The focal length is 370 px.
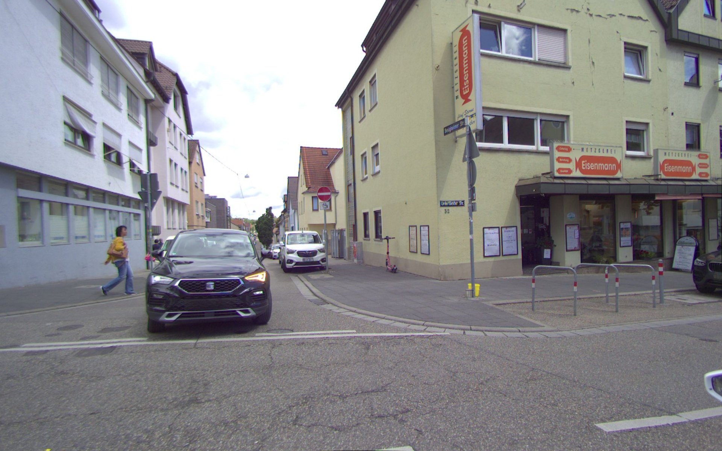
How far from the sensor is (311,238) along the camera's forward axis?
15.4 m

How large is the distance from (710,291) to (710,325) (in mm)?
4646

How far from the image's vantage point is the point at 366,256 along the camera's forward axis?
17816mm

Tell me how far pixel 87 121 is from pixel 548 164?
16.3 meters

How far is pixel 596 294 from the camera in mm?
8885

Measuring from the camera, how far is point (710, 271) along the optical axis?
9.11 metres

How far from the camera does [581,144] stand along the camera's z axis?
38.4 ft

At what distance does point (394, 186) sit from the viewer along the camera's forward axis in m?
13.9

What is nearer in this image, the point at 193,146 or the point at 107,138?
the point at 107,138

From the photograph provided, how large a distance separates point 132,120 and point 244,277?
18203mm

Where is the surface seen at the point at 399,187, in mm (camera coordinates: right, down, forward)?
(1301, -1435, 13473)

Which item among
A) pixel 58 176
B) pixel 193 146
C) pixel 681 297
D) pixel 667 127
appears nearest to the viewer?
pixel 681 297

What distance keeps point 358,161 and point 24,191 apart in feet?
41.4

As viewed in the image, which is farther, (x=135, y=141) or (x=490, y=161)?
(x=135, y=141)

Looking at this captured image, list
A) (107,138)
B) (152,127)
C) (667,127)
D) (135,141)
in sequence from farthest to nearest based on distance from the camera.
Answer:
(152,127) > (135,141) > (107,138) > (667,127)

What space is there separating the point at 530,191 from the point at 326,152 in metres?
32.5

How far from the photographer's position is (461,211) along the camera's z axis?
36.3 ft

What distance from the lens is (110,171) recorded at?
16198 millimetres

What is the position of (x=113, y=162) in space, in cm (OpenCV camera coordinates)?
(-1123, -282, 1664)

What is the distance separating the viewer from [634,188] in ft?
40.8

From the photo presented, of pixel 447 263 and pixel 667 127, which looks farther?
pixel 667 127

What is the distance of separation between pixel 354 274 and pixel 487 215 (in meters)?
4.50

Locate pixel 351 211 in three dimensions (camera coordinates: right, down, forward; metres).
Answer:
(-0.69, -0.94, 21.13)
